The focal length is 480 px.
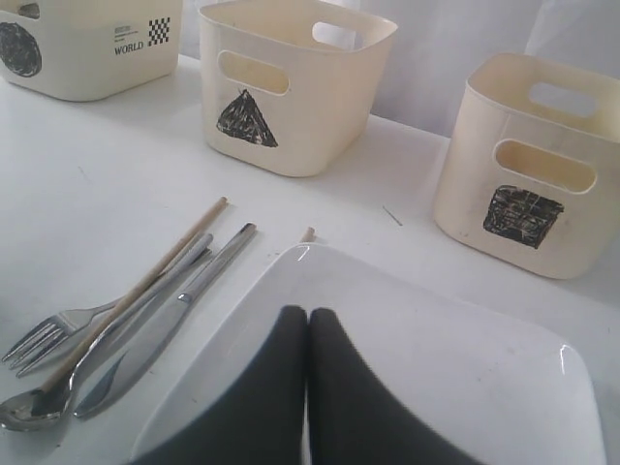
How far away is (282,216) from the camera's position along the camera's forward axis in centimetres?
47.5

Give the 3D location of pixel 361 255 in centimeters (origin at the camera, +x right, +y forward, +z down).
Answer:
(4.9, 44.1, 3.8)

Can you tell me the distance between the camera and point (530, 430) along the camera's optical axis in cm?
30.9

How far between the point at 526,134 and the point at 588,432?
0.23 meters

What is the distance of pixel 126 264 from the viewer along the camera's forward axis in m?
0.39

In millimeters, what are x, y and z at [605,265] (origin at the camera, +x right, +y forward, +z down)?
(299, 485, 52)

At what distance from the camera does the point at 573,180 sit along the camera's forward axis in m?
0.44

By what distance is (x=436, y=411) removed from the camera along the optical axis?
1.020 feet

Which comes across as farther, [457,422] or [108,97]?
[108,97]

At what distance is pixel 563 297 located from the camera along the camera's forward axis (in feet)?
1.42

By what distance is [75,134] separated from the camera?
55.6 cm

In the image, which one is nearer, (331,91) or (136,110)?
(331,91)

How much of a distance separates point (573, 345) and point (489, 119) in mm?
197

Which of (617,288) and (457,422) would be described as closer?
(457,422)

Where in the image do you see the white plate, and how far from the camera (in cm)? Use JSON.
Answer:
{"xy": [435, 358], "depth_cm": 34.7}

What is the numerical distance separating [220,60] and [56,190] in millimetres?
203

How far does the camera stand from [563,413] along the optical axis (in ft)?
1.06

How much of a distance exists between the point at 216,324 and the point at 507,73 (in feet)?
1.51
